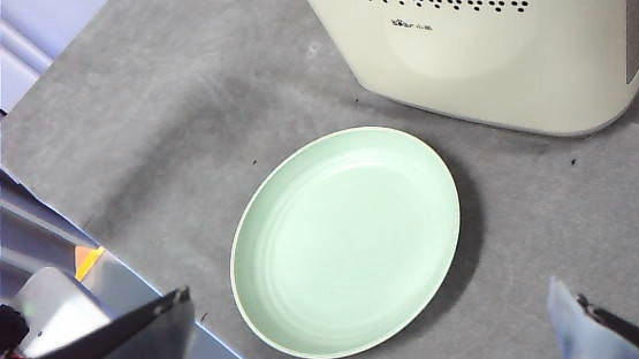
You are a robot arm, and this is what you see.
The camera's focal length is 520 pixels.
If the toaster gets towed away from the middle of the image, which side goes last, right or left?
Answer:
left
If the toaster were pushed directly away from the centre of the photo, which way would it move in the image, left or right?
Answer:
right
